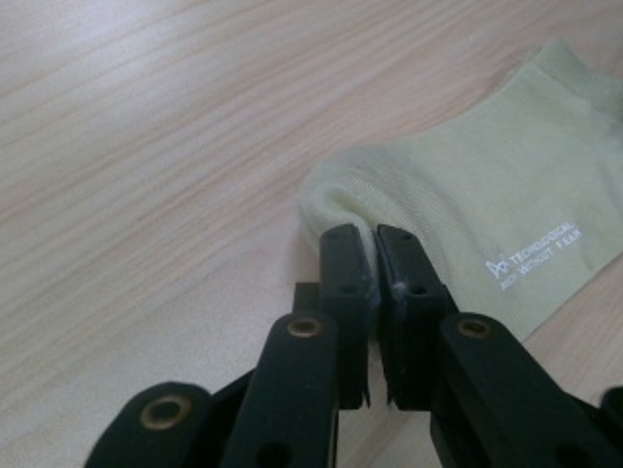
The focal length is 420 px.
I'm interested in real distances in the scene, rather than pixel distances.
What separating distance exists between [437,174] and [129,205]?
4.37 inches

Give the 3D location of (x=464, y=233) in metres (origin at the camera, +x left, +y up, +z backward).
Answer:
(-0.052, 0.000, -0.143)

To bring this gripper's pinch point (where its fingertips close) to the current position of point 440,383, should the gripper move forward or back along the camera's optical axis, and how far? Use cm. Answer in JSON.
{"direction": "back", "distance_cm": 3.9}

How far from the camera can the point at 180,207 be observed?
0.482 feet

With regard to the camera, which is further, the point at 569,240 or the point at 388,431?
the point at 569,240

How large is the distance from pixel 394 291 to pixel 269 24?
0.15 m

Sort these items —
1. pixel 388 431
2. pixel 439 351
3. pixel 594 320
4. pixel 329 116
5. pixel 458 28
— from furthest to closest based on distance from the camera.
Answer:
1. pixel 458 28
2. pixel 329 116
3. pixel 594 320
4. pixel 388 431
5. pixel 439 351

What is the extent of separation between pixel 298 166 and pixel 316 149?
0.42 inches

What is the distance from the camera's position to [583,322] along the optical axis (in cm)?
14.2

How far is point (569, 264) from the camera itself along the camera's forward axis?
0.14 m

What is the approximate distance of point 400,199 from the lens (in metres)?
0.14

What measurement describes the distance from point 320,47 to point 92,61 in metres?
0.09

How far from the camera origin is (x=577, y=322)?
0.14m

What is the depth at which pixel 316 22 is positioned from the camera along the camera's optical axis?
0.19m

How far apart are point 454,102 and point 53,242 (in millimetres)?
161

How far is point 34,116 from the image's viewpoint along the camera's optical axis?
0.16 metres

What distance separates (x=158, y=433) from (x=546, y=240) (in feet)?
0.46

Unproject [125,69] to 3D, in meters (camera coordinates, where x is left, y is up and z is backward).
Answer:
(0.074, 0.066, -0.170)

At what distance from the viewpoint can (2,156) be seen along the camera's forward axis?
0.15 metres

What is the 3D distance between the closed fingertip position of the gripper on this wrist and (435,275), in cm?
3.0

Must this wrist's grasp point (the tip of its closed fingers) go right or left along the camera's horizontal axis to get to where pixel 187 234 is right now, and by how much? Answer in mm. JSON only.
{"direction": "left", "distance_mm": 55}

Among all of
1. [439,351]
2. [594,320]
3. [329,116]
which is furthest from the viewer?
[329,116]

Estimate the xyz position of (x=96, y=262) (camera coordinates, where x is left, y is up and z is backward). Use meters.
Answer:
(0.068, -0.009, -0.136)

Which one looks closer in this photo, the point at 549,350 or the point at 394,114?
the point at 549,350

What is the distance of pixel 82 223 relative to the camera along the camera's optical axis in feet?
0.46

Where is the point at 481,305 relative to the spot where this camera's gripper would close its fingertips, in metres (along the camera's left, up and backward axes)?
(-0.038, -0.014, -0.013)

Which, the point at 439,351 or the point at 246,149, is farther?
the point at 246,149
